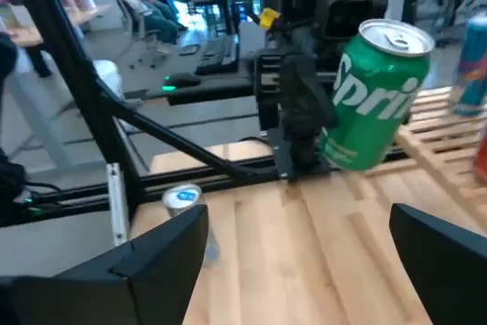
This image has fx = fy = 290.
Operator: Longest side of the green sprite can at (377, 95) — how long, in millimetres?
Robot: 131 mm
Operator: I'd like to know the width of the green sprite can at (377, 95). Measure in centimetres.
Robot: 6.2 cm
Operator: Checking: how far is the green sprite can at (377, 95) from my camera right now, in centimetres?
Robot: 21.8 cm
